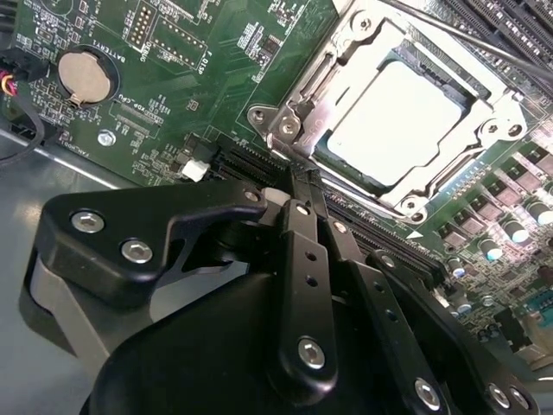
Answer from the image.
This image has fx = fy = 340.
Need depth of the thin metal rod @ (x=484, y=44) from the camera. Use a full sentence.
The scene depth at the thin metal rod @ (x=484, y=44) is 0.12 meters.
How far is the cpu cover @ (x=484, y=129) from where the picture was taken? Use a full sentence.
The distance from the camera to the cpu cover @ (x=484, y=129) is 0.14 meters.
What depth would a depth sensor at the camera report for point (x=382, y=35)? Use a full sentence.
From the viewpoint of this photo, point (x=382, y=35) is 0.12 meters away.
